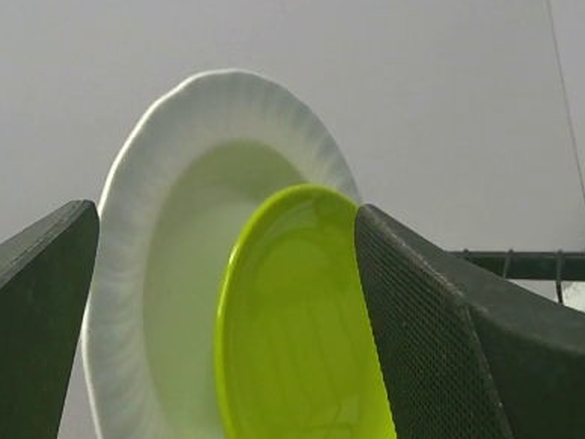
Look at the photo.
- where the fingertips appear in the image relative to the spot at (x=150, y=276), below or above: above
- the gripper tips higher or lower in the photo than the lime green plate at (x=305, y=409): higher
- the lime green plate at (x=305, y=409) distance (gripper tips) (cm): 14.7
